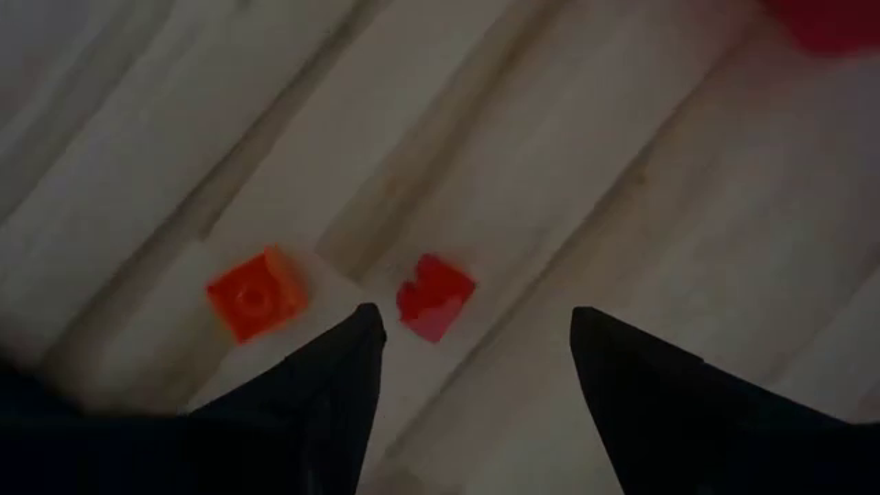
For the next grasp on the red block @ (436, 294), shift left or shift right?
Looks like left.

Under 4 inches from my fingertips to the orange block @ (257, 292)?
no

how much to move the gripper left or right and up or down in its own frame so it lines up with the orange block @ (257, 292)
You'd move 3.5 inches to the left and 1.0 inches down.

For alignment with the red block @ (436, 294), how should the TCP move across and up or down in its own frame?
The alignment correction needed for the red block @ (436, 294) in the end effector's frame is 0.5 inches to the left and 1.0 inches down.

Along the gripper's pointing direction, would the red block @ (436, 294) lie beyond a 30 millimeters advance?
yes

